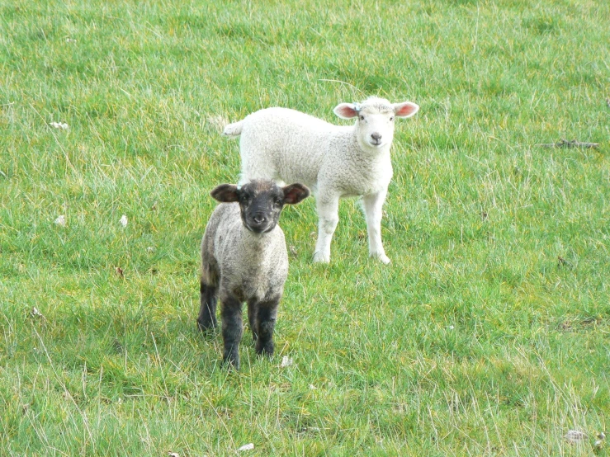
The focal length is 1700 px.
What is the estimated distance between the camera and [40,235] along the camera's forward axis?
1395cm

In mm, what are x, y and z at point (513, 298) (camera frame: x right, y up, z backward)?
(1534, -512, -12523)

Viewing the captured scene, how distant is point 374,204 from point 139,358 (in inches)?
178

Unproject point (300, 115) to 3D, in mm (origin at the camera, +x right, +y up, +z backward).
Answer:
(-45, 1029, -15570)

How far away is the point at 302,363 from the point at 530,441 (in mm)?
2283

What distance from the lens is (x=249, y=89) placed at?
63.9ft

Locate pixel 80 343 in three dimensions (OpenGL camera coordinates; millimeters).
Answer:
(-1418, -727, -10766)

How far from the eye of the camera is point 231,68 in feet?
66.9

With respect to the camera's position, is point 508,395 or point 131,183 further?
point 131,183

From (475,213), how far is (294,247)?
69.1 inches

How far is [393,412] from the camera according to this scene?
31.5 feet

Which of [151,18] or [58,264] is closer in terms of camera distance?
[58,264]

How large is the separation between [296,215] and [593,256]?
126 inches

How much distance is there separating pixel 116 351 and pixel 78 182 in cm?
500

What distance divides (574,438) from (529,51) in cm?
1377

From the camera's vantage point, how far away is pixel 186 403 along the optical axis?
31.6ft

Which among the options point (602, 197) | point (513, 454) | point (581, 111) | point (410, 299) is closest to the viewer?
point (513, 454)

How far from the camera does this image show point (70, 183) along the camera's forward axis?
1561 cm

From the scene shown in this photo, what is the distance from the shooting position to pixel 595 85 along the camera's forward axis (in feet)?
68.4

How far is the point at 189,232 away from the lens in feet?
47.8

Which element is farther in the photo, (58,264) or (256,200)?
(58,264)

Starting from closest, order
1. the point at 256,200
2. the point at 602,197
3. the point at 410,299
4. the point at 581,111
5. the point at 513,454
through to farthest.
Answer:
the point at 513,454, the point at 256,200, the point at 410,299, the point at 602,197, the point at 581,111

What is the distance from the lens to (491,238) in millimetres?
14453
